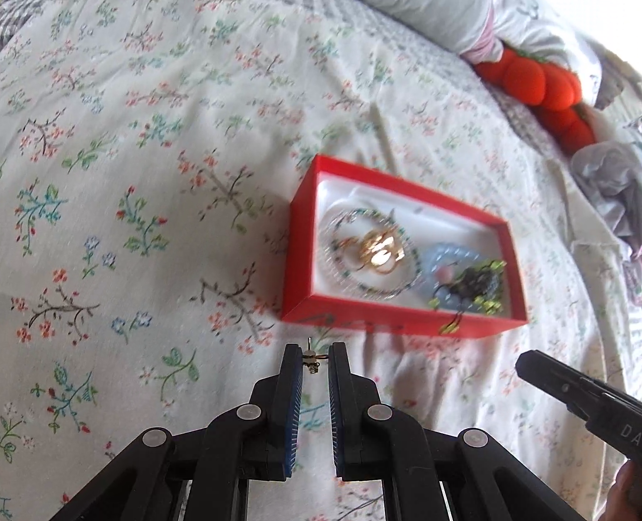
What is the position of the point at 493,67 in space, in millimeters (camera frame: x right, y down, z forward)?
(456, -515, 583)

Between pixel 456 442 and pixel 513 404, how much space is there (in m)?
0.24

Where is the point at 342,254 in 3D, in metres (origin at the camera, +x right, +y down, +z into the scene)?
(0.013, -0.004, 0.183)

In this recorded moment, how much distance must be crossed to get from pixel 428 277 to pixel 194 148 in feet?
0.64

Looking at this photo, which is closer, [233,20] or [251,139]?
[251,139]

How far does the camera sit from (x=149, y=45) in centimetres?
26.1

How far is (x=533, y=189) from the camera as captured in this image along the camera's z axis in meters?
0.44

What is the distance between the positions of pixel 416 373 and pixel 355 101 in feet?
1.01

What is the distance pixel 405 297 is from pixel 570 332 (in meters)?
0.33

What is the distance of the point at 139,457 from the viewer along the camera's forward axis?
5.4cm

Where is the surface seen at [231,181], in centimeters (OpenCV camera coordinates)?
(-6.5, -5.8, 21.1)

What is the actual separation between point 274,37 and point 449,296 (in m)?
0.35

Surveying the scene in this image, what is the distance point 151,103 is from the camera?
21.0 centimetres

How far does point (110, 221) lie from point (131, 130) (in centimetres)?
8.5

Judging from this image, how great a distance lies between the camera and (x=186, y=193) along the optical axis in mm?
192

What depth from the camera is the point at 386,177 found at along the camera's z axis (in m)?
0.20

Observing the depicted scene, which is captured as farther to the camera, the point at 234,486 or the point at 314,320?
the point at 314,320

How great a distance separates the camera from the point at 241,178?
0.704 feet

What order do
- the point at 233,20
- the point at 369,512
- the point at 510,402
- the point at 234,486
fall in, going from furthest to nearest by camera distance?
the point at 233,20 → the point at 510,402 → the point at 369,512 → the point at 234,486

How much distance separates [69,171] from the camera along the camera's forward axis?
0.511 feet

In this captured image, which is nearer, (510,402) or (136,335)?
(136,335)

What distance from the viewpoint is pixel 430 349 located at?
21.5 cm

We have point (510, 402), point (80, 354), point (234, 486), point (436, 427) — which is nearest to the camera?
point (234, 486)
